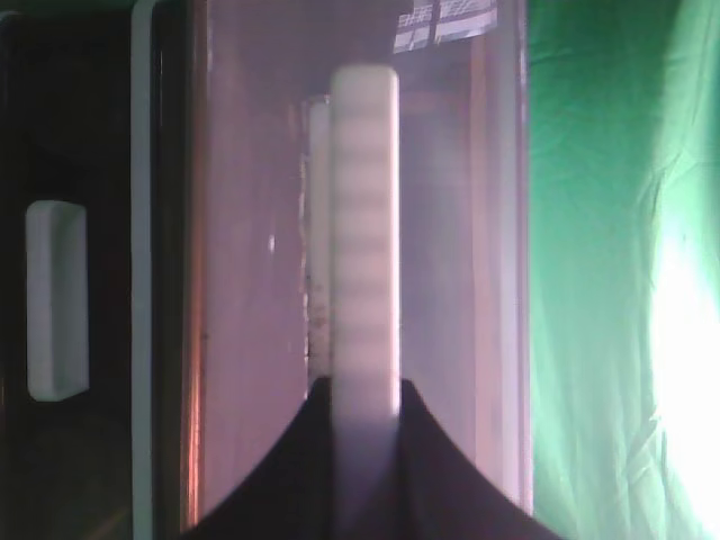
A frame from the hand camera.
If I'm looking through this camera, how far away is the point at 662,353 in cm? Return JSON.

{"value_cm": 47.8}

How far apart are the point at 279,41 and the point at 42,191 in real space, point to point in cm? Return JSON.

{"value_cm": 15.8}

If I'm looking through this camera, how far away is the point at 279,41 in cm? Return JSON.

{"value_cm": 30.5}

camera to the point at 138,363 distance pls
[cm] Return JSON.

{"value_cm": 30.2}

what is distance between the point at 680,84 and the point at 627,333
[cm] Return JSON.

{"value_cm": 21.6}

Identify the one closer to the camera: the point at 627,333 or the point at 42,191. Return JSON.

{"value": "point at 42,191"}

